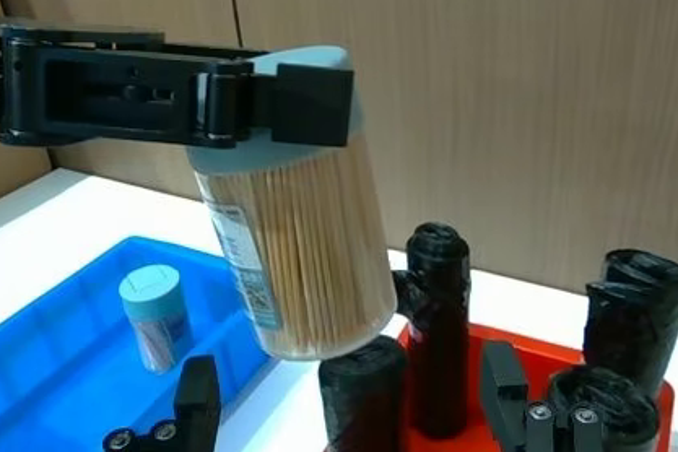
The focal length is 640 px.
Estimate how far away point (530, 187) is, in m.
0.582
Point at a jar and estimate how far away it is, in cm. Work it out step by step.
Position in the image: (299, 247)
Opposite edges: (230, 261), (380, 219)
Size in the image = sqrt((380 - 230)^2 + (261 - 219)^2) = 156 px
Physical size: about 4.4 cm
Distance = focal length * physical size / size in the image = 640 * 4.4 / 156 = 18.1 cm
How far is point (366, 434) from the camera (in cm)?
31.5
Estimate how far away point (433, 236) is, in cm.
41.0
